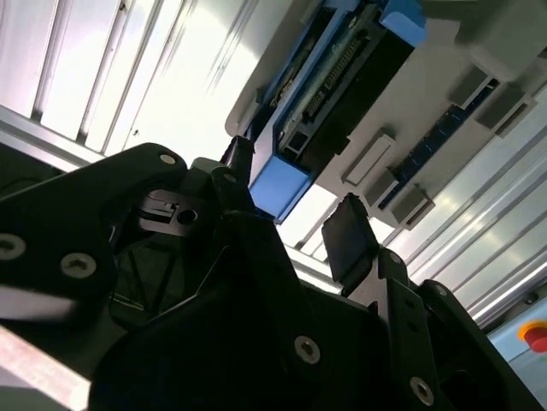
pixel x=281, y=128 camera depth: 161 mm
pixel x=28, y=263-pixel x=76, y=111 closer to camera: pixel x=28, y=263
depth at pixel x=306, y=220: 357 mm
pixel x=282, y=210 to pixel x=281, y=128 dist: 39 mm
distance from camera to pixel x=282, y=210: 159 mm
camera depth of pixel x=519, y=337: 401 mm
